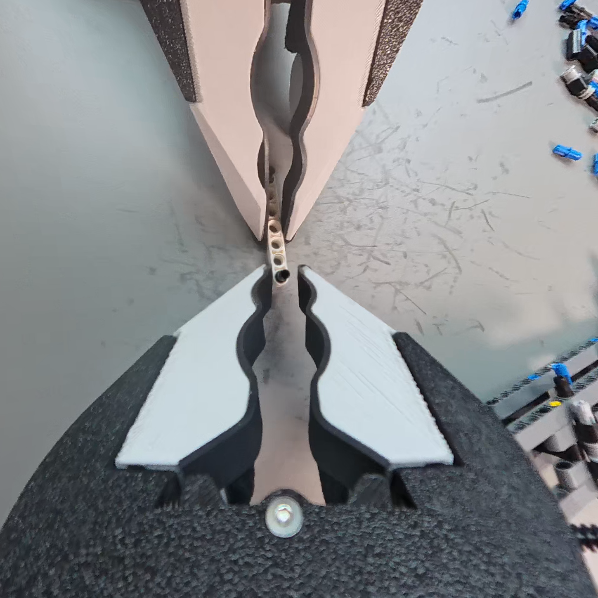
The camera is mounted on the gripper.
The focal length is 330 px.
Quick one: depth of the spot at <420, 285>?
Approx. 18.4 cm
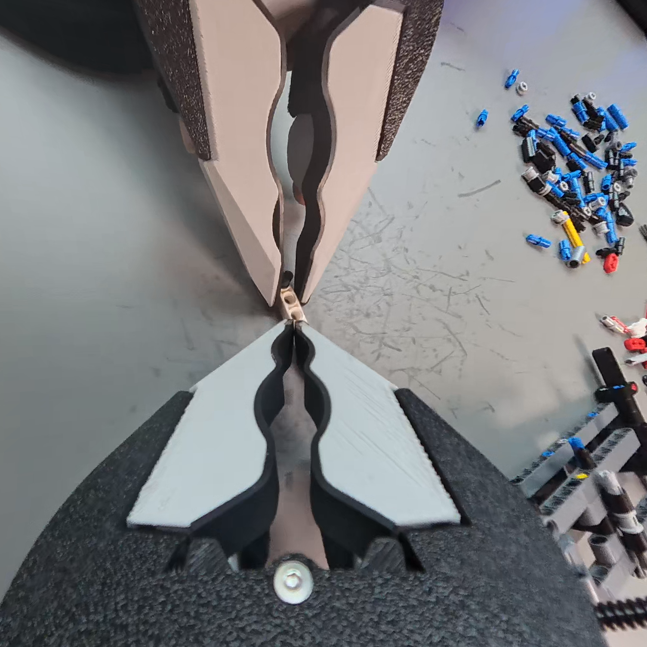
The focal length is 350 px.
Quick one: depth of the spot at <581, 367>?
Approx. 23.8 cm
